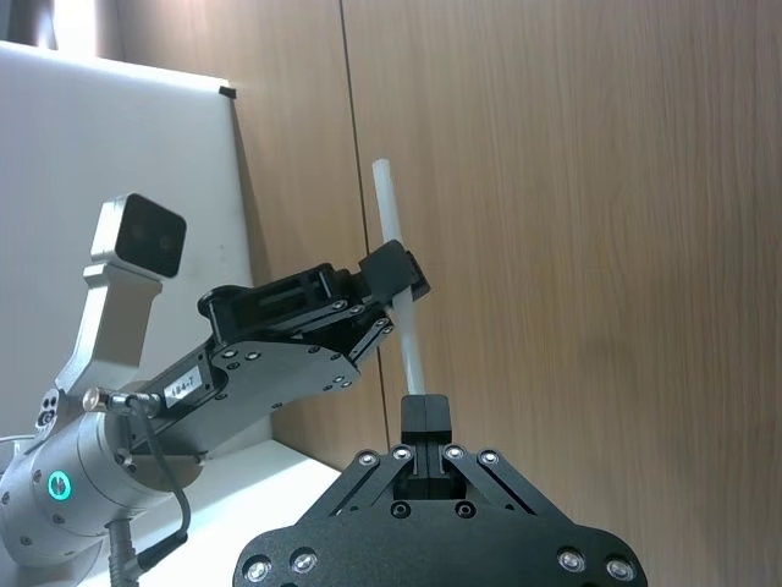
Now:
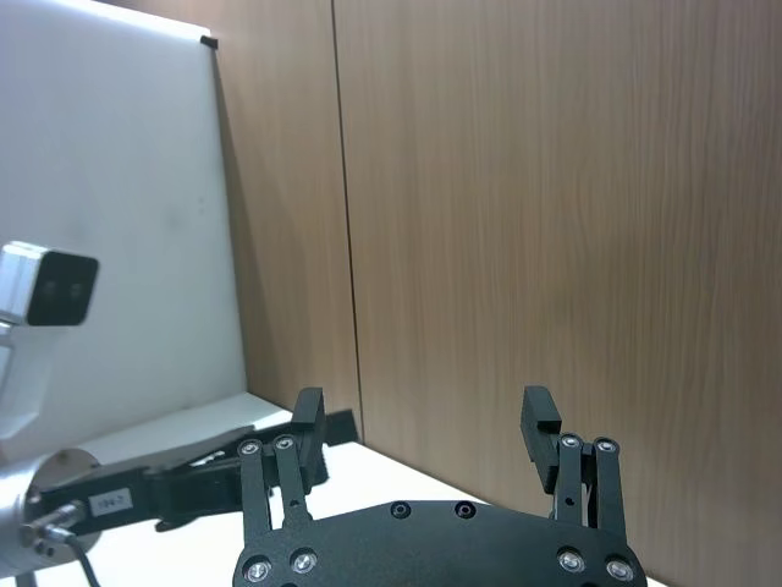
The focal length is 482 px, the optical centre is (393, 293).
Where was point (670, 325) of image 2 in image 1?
[727, 366]
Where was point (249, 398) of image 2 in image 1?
[276, 445]
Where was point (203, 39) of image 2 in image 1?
[222, 90]
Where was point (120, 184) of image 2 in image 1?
hidden
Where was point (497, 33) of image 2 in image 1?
[515, 65]
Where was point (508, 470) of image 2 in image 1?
hidden
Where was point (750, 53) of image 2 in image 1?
out of view
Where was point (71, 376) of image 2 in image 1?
hidden
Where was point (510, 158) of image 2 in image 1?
[535, 192]
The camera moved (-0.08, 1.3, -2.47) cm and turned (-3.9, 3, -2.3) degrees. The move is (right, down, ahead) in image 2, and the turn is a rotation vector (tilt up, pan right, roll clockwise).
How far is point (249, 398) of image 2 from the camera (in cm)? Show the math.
In image 1: (276, 445)
Lens distortion: small
Corrected for the turn = (276, 445) rotated by (3.9, -3, 2.3) degrees = (246, 406)
Disparity in y = 406 - 398 = 8 px, too small to triangulate
Estimated depth: about 93.1 cm
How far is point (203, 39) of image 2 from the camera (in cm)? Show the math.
In image 1: (222, 90)
Lens distortion: small
Corrected for the turn = (222, 90) rotated by (3.9, -3, 2.3) degrees = (196, 38)
Disparity in x = 196 - 203 = -7 px, too small to triangulate
Estimated depth: about 83.3 cm
